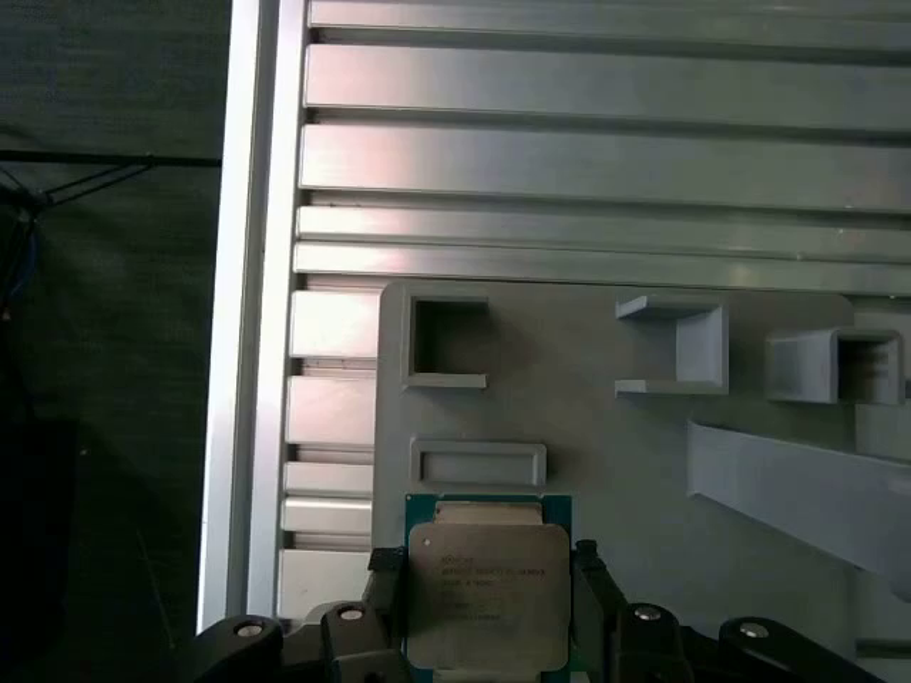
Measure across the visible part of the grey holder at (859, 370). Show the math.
Physical size ≈ 2.9 cm
Opposite edges: (834, 403), (835, 328)
Apparent size = √((835 - 834)² + (403 - 328)²) = 75 px
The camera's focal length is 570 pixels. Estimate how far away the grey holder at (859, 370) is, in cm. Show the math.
Depth = focal length × physical size / apparent size = 570 × 2.9 / 75 = 22.0 cm
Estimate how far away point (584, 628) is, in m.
0.133
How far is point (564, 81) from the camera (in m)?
0.268
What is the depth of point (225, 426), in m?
0.261
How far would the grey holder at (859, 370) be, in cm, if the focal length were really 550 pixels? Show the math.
Depth = focal length × physical size / apparent size = 550 × 2.9 / 75 = 21.3 cm
